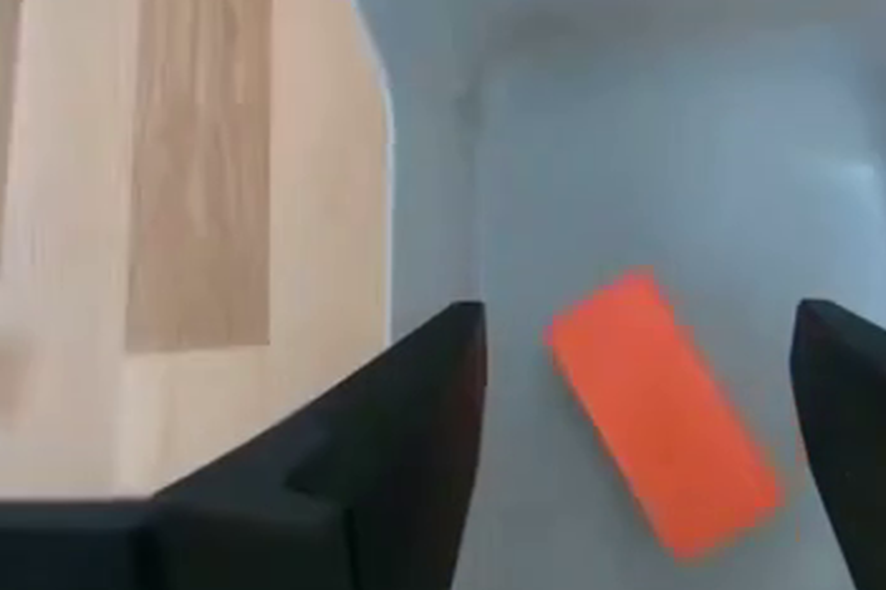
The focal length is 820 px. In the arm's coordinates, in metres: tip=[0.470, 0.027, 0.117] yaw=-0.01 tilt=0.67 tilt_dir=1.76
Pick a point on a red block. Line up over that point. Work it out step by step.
Red block: at (667, 409)
Spot straight below the gripper: (665, 379)
Offset right in the image ~ 0.000 m
Offset up in the image ~ -0.006 m
Image right, in the arm's axes = (cos(yaw), sin(yaw)) = (cos(-0.01), sin(-0.01)) = (1.000, -0.010)
Image up, in the arm's axes = (-sin(yaw), cos(yaw)) = (0.010, 1.000)
Move = offset right * image right + offset up * image up = 0.000 * (1.000, -0.010) + (-0.006) * (0.010, 1.000) = (0.000, -0.006) m
New position = tip + move = (0.470, 0.027) + (0.000, -0.006) = (0.470, 0.021) m
Distance to move = sqrt(0.000**2 + (-0.006)**2) = 0.006 m
Lined up to begin with (within 0.02 m)? 0.006 < 0.02, so yes
